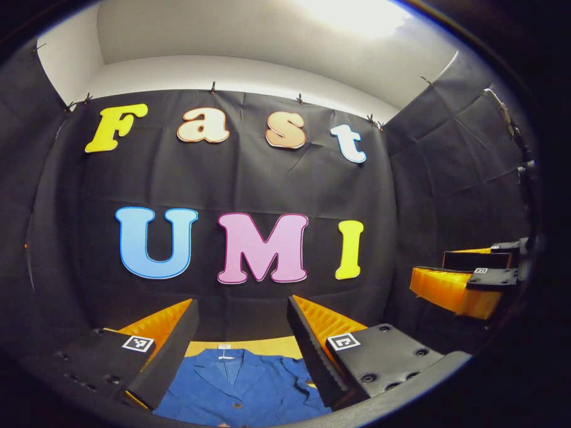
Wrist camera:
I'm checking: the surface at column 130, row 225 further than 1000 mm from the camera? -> No.
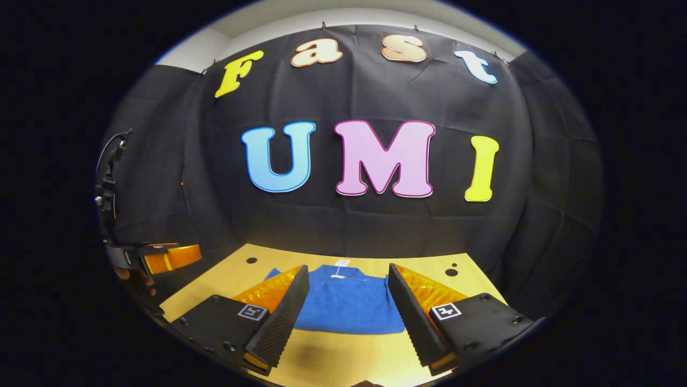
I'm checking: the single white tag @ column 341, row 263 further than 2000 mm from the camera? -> No.
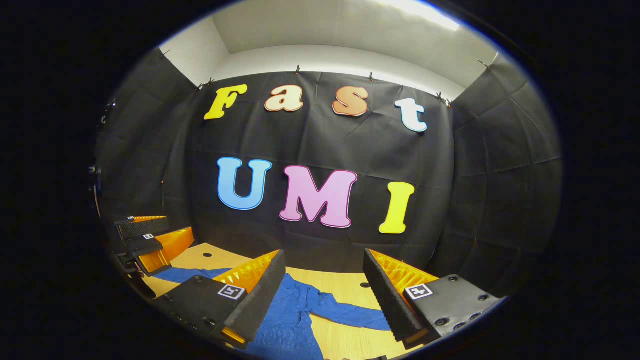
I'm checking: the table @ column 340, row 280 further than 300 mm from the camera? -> Yes.
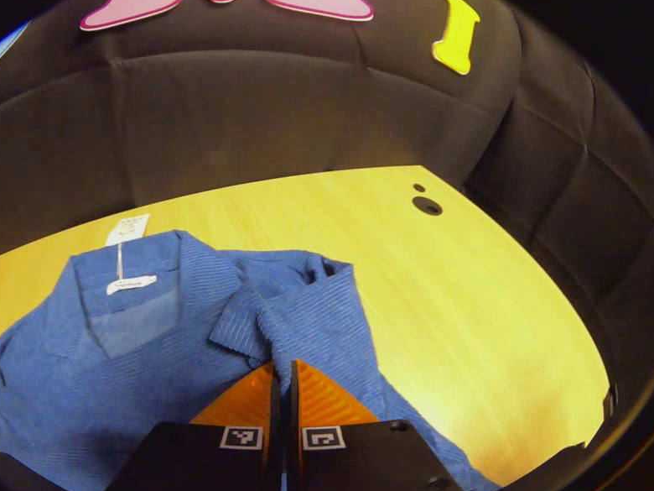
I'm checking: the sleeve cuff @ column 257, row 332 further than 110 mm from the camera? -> Yes.
